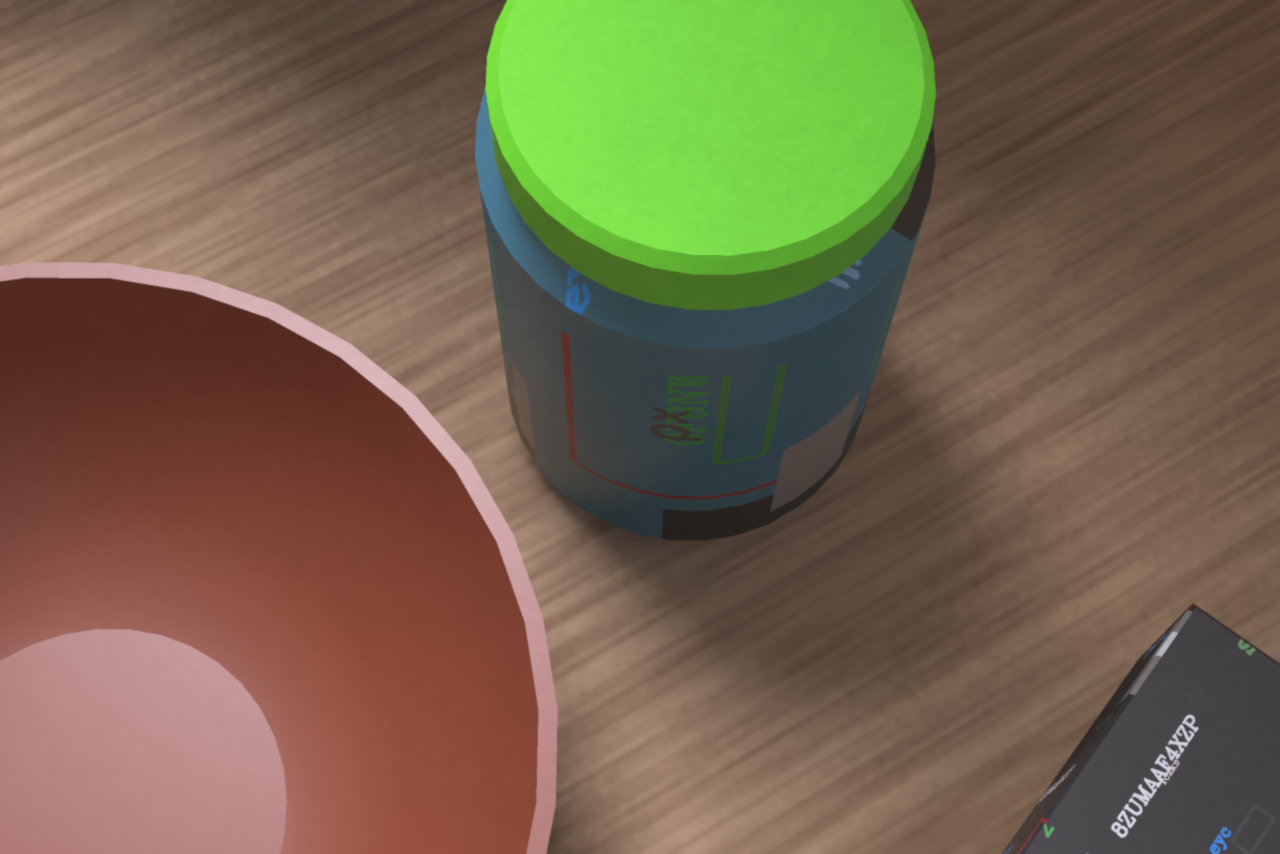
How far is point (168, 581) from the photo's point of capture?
34.3 cm

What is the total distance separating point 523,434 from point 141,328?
7.5 cm

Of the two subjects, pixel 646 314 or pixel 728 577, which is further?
pixel 728 577

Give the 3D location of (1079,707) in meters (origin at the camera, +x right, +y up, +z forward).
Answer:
(0.083, -0.053, 0.341)

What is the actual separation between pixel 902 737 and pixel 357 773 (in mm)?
102

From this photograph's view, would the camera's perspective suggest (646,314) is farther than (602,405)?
No

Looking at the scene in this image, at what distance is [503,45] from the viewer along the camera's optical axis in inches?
10.45

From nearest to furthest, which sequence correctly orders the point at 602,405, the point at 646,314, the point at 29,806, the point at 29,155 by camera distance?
the point at 646,314 → the point at 602,405 → the point at 29,806 → the point at 29,155

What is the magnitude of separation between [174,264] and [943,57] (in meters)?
0.17

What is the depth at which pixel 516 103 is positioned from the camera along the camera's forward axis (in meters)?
0.26

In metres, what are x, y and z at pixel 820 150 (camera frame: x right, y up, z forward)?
(0.026, 0.040, 0.259)

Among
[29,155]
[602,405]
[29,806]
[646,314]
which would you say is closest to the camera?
[646,314]

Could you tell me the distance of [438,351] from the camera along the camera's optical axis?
369mm

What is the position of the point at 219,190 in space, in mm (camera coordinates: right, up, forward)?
(-90, 50, 384)

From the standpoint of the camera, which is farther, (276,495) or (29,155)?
(29,155)

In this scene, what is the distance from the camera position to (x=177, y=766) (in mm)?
331

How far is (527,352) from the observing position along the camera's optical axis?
30.3 cm

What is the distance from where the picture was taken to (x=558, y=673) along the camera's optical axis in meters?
0.34

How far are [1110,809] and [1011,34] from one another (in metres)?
0.18

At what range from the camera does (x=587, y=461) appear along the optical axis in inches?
12.78

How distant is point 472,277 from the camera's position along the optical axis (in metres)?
0.38
